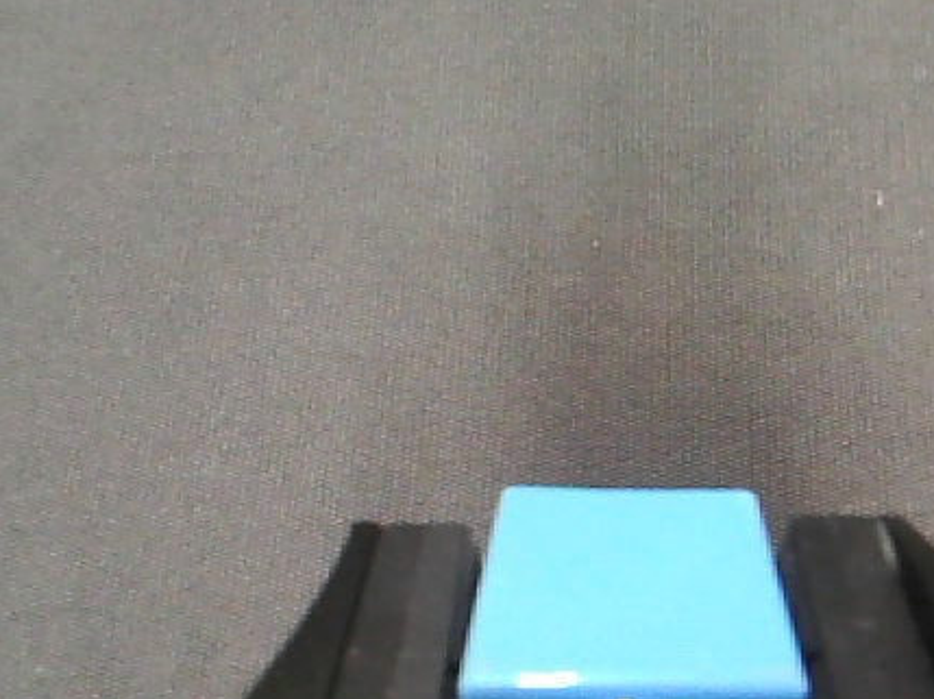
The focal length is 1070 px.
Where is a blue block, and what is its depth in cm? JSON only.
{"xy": [636, 691], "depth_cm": 8.4}
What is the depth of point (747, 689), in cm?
8.4
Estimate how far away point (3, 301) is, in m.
0.320
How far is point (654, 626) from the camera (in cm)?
8.9
